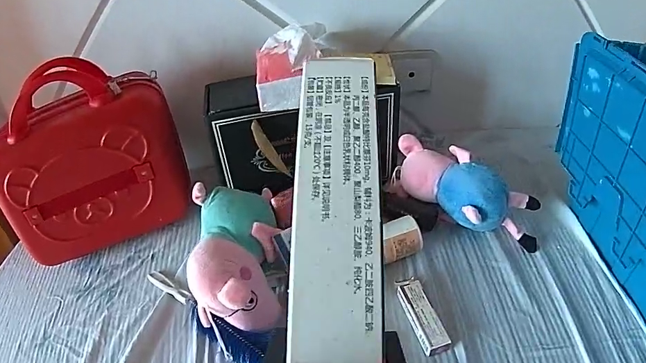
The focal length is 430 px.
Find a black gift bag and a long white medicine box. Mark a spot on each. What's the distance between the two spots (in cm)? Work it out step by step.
Black gift bag: at (249, 140), depth ~ 58.8 cm
Long white medicine box: at (337, 279), depth ~ 10.2 cm
Gap across the image ~ 18.6 cm
Depth gap = 58.8 - 10.2 = 48.6 cm
Distance = sqrt(gap across the image**2 + depth gap**2) = sqrt(18.6**2 + 48.6**2) = 52.0 cm
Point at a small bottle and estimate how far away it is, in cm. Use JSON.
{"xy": [402, 241], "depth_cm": 55.5}
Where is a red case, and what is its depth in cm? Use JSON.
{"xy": [86, 182], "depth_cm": 52.7}
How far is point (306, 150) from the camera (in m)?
0.116
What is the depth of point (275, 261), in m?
0.529
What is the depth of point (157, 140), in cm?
54.9
